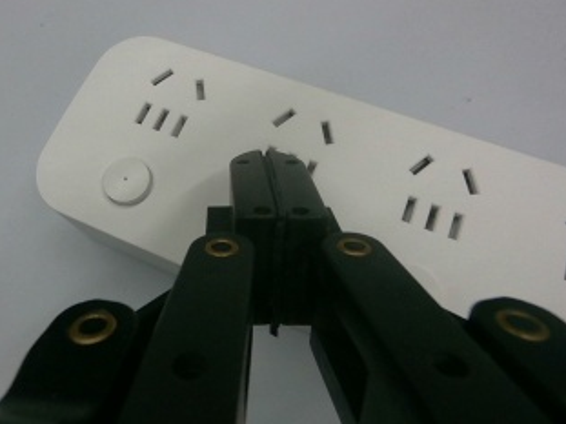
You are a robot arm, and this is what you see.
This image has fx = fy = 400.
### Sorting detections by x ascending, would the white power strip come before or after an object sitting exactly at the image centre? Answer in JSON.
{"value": "after"}

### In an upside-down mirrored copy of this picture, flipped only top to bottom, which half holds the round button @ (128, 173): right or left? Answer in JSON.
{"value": "left"}

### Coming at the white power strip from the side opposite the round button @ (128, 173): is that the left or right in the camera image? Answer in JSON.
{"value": "right"}

